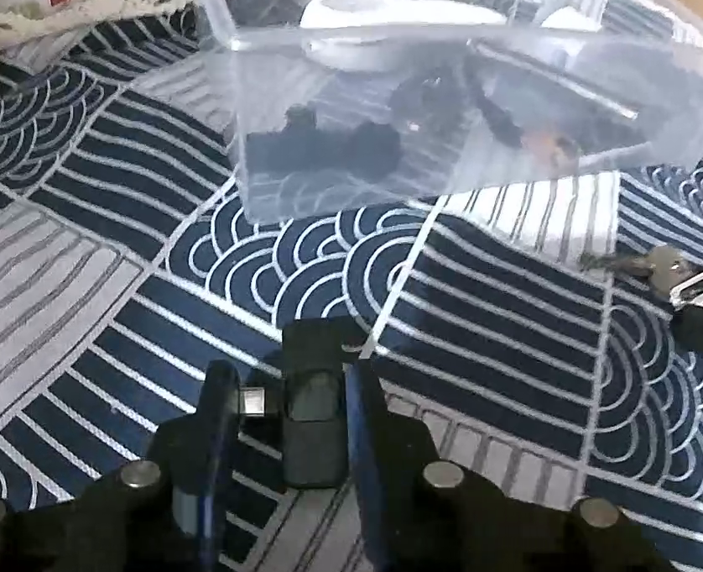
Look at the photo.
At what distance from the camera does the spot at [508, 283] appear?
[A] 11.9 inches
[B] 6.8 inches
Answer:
B
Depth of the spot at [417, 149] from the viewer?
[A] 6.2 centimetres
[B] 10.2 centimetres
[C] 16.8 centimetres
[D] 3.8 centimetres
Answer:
C
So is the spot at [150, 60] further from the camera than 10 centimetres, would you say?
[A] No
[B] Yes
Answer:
B
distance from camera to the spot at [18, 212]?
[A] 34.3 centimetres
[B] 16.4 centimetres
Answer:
B
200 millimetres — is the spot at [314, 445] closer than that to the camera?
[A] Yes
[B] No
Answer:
A
